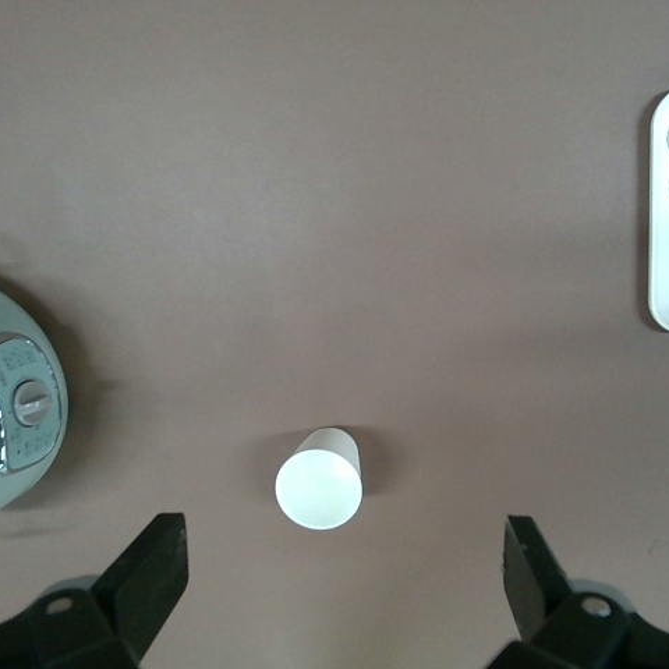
How far is the cup @ 318,480 from me, looking through this camera? Give it in mm. Just the number. 472
How much is the width of the cup @ 318,480? Give it in mm. Just the number. 75
